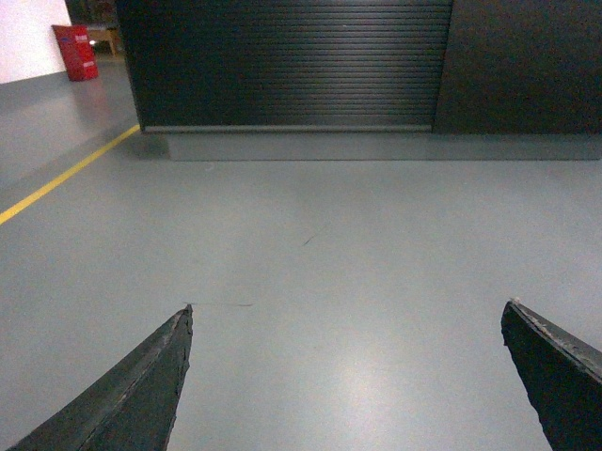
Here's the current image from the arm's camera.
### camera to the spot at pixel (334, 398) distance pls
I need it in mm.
Relative to the camera, the spot at pixel (334, 398) sits at a depth of 750mm.

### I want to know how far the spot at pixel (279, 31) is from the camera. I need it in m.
The depth of the spot at pixel (279, 31) is 1.524m.

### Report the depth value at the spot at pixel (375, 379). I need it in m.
The distance between the lens and the spot at pixel (375, 379) is 0.787m.

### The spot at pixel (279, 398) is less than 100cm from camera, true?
Yes.

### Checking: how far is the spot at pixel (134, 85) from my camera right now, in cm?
The distance between the lens and the spot at pixel (134, 85) is 165.4cm.

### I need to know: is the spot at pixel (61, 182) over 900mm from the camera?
Yes.

